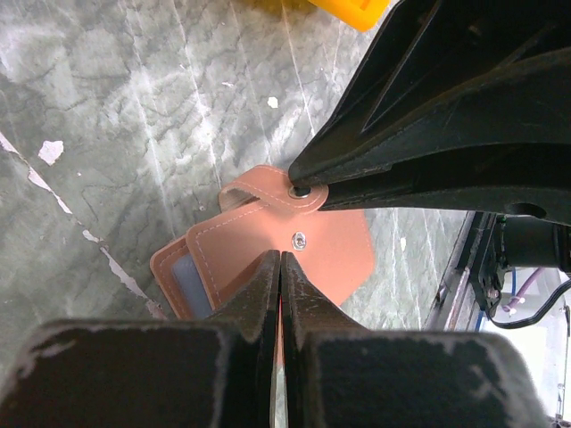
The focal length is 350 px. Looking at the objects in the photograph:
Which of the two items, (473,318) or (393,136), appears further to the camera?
(473,318)

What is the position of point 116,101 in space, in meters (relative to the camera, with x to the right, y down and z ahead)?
(-0.065, -0.045, 0.134)

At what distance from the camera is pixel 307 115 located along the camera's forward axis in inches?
8.36

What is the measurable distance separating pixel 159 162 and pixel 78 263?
1.95 inches

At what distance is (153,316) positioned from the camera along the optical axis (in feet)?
0.451

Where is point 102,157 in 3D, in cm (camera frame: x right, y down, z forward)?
(-6.8, -2.2, 12.9)

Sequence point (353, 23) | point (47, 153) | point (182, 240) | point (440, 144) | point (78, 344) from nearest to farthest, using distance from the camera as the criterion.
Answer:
point (78, 344) < point (440, 144) < point (47, 153) < point (182, 240) < point (353, 23)

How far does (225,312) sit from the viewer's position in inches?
3.25

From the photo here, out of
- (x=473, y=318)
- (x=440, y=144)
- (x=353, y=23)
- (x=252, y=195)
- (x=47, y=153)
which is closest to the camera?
(x=440, y=144)

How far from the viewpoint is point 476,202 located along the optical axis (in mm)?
106

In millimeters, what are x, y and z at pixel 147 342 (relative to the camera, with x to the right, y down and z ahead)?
(-12, 11, 31)

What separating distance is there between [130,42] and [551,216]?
0.523 ft

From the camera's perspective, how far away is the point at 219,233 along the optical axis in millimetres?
136

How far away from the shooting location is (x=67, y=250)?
4.67 inches

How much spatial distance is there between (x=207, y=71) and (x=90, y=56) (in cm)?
5.1

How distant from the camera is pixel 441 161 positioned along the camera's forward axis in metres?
0.112

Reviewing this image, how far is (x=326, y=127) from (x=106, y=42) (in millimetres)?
91

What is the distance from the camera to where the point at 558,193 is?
8.6 cm

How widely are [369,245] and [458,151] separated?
0.319 ft

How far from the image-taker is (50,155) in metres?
0.117

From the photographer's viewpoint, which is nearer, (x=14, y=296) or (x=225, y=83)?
(x=14, y=296)

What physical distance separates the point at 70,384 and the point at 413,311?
0.957 feet

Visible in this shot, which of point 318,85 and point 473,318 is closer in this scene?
point 318,85
